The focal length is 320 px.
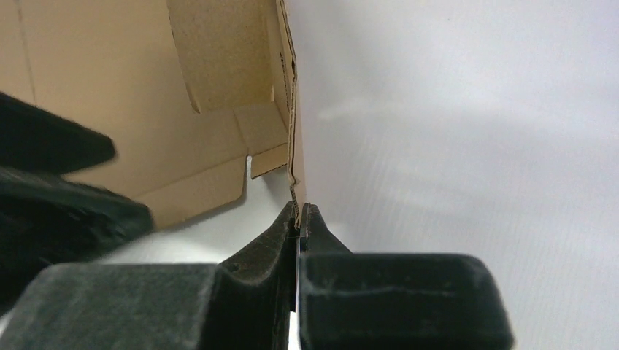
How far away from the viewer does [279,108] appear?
21.4 centimetres

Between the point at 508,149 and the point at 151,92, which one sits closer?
the point at 508,149

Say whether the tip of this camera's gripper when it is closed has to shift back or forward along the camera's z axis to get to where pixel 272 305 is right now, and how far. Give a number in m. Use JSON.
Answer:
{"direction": "back", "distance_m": 0.096}

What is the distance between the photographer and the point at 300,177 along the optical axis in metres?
0.19

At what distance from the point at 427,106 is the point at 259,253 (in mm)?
166

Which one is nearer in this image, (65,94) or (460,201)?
(460,201)

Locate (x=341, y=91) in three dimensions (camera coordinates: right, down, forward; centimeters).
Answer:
(1.8, -5.7, 21.9)

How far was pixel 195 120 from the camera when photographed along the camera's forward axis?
21.8 cm

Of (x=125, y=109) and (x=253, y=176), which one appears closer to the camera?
(x=253, y=176)

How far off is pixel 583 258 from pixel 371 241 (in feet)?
0.40

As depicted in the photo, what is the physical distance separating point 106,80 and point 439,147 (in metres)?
0.24

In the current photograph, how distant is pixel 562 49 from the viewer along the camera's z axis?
8.50 inches

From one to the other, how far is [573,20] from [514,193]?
138 mm

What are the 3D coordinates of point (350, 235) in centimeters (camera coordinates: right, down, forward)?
(2.1, 3.8, 19.1)

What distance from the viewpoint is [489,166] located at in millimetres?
197

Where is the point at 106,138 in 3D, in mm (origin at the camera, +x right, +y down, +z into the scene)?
(-105, -18, 157)

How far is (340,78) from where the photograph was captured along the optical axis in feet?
0.73

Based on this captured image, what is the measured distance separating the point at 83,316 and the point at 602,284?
0.24 meters

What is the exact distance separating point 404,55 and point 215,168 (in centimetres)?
15.2

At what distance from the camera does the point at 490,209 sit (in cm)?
19.0

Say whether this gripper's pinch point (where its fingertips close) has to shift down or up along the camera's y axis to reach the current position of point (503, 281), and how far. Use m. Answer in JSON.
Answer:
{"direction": "down", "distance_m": 0.043}

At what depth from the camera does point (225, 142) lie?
0.699ft

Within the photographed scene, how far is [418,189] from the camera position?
0.20m

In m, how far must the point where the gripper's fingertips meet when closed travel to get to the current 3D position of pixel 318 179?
0.06

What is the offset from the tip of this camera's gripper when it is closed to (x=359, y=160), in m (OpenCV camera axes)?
(0.034, -0.027, 0.055)
